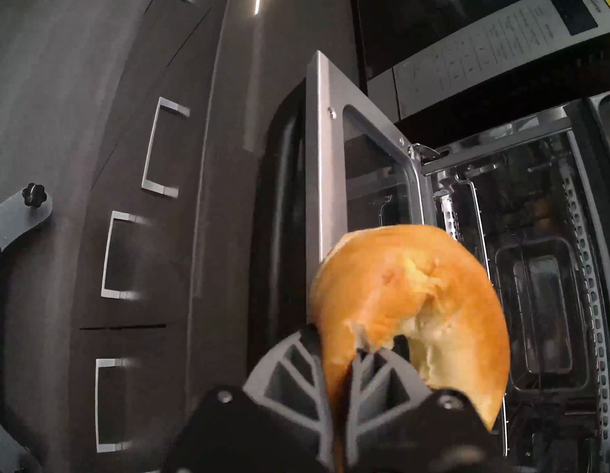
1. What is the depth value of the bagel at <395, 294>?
About 10.1 cm
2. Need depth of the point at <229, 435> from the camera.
About 6.4 cm
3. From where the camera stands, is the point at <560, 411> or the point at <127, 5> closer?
The point at <560, 411>
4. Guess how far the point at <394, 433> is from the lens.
About 6.3 cm
